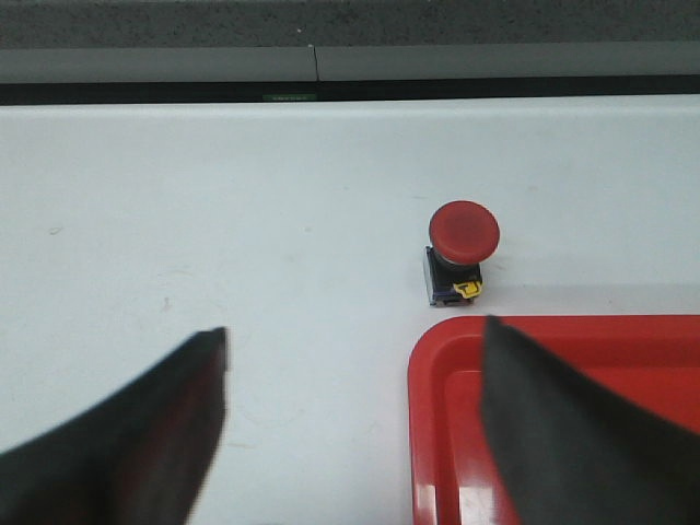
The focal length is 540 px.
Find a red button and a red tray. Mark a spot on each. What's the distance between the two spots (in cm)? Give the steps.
Red button: at (465, 234), depth ≈ 28.3 cm
Red tray: at (645, 356), depth ≈ 30.2 cm
Gap in the image plane ≈ 12.3 cm
Depth gap = 30.2 - 28.3 = 1.9 cm
Total distance = √(gap in the image plane² + depth gap²) = √(12.3² + 1.9²) = 12.4 cm
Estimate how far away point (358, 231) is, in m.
0.368
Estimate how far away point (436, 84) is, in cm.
41.2
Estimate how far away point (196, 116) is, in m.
0.414
